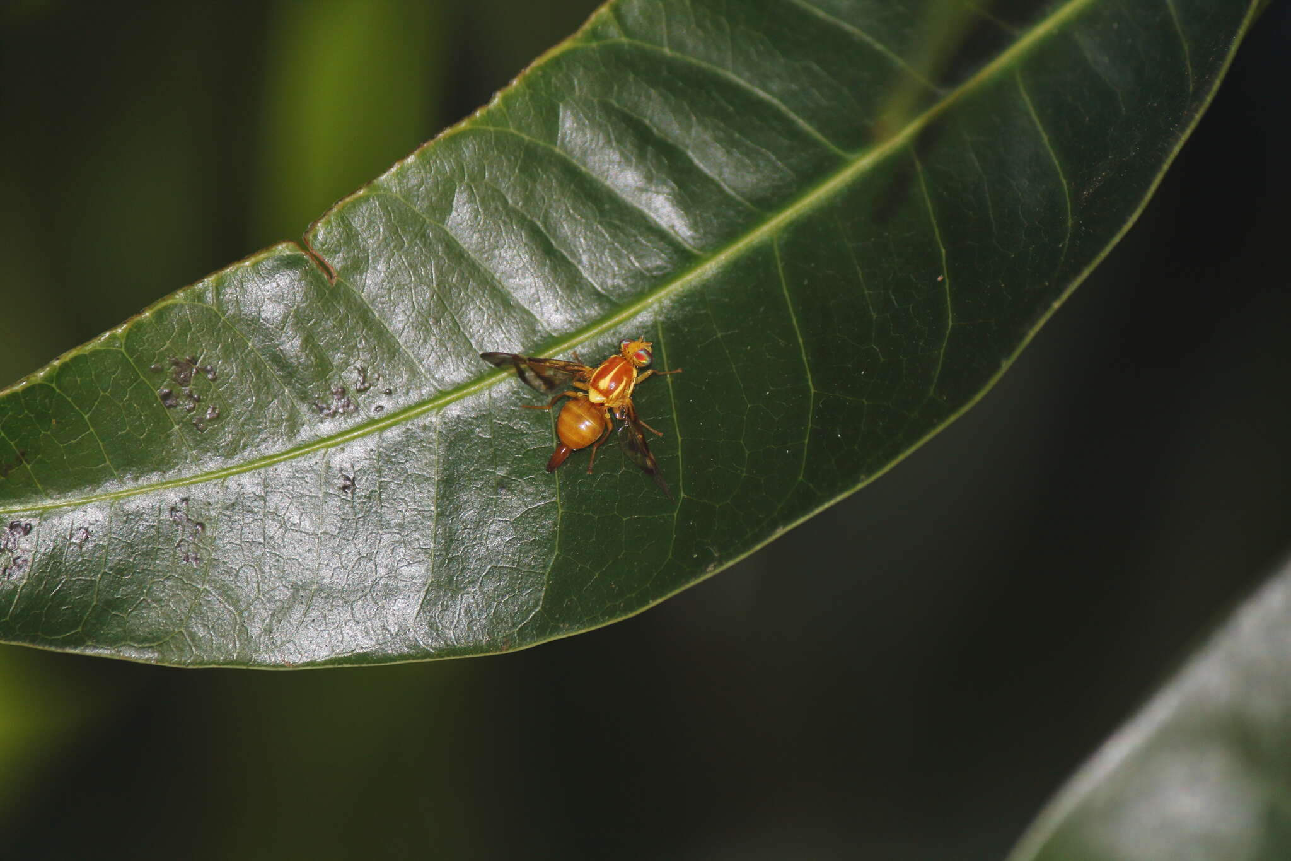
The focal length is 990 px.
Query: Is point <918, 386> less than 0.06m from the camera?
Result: Yes.
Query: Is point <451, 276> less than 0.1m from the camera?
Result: Yes.
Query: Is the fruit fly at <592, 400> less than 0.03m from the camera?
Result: No.
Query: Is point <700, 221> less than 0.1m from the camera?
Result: Yes.
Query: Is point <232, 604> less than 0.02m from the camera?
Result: No.
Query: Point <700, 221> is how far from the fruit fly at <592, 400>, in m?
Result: About 0.012m.
